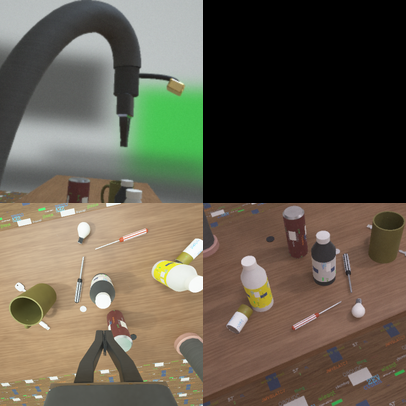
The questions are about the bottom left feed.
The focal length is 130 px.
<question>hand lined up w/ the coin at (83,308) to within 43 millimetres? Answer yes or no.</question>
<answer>No</answer>
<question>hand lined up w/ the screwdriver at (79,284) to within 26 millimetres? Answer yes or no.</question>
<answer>No</answer>
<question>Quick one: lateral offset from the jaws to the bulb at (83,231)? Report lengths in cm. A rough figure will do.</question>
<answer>Around 4 centimetres to the left.</answer>
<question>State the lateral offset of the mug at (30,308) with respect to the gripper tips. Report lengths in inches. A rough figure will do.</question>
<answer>Maybe 8 inches to the left.</answer>
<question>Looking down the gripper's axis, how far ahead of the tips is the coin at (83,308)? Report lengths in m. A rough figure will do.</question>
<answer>About 0.22 metres along the axis.</answer>
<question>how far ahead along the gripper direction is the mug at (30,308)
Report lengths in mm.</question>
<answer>Approximately 176 millimetres.</answer>
